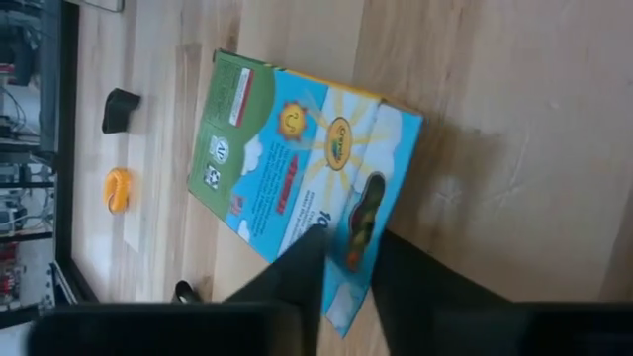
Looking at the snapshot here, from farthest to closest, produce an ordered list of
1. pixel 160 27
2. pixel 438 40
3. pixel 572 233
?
1. pixel 160 27
2. pixel 438 40
3. pixel 572 233

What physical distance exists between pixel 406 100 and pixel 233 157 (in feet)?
0.238

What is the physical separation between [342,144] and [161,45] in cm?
22.8

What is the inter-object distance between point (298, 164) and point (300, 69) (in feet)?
0.205

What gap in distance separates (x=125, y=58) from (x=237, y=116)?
0.842ft

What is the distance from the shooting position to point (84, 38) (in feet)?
1.368

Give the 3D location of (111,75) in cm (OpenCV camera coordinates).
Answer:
(-22.5, -11.4, 34.4)

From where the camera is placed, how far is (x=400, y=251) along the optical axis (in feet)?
0.267

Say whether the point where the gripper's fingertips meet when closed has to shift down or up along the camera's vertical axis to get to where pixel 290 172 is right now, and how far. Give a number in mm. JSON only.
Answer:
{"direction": "up", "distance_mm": 22}

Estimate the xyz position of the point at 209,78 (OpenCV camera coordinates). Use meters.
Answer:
(-0.071, -0.066, 0.206)

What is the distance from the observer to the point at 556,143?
86 mm

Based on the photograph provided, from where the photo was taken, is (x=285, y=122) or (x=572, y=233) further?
(x=285, y=122)

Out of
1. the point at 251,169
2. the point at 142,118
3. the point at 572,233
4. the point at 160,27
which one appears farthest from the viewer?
the point at 142,118

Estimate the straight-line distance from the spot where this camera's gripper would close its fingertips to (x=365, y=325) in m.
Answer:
0.044

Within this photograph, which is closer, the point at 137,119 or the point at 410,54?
the point at 410,54

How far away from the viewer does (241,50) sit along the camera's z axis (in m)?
0.182

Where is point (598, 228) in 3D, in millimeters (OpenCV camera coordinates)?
(71, 12, 80)

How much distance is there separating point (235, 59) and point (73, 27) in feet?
1.488

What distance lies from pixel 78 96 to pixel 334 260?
50.5 centimetres

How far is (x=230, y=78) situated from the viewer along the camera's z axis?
0.455 feet

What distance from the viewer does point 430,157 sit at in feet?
0.358

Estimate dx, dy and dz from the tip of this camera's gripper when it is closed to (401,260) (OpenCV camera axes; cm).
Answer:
(1.0, 0.0, -3.3)

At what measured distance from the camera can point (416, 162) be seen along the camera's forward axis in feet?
0.369

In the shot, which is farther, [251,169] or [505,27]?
[251,169]

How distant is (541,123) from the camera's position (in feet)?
0.288

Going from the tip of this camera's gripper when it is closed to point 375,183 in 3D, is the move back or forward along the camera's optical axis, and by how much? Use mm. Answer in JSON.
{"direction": "back", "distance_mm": 21}

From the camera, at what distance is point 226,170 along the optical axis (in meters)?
0.139
